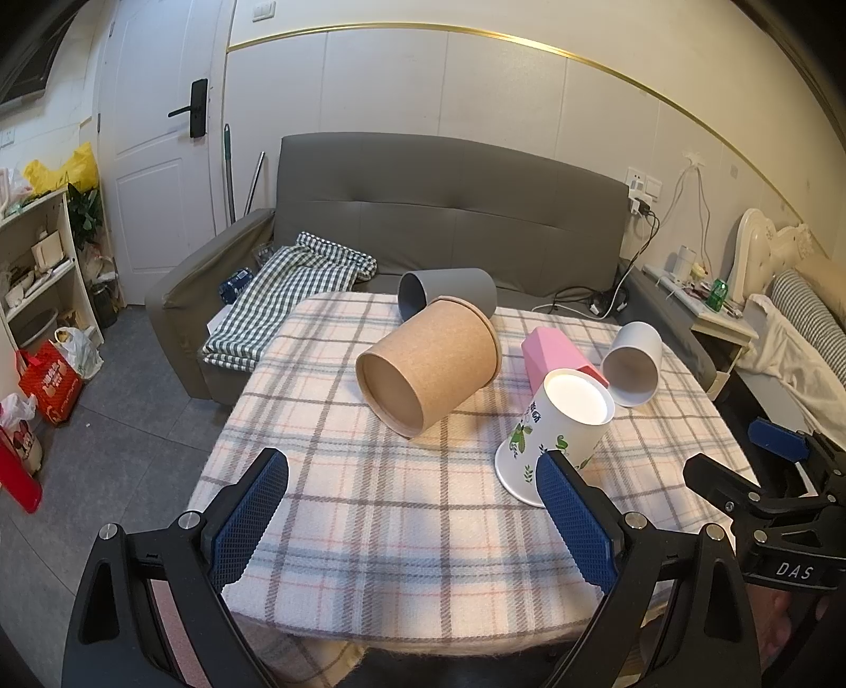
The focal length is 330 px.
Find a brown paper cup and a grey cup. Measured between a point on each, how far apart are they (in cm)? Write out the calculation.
Brown paper cup: pixel (444, 352), depth ≈ 22.4 cm
Grey cup: pixel (471, 285), depth ≈ 34.9 cm
Offset in the image plane ≈ 8.9 cm
Depth offset = 34.9 − 22.4 = 12.5 cm
Distance = √(offset in the image plane² + depth offset²) = √(8.9² + 12.5²) = 15.3 cm
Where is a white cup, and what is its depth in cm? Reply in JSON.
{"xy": [568, 416], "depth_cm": 17.0}
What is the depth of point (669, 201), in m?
0.850
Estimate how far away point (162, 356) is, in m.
1.046
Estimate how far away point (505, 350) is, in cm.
36.3
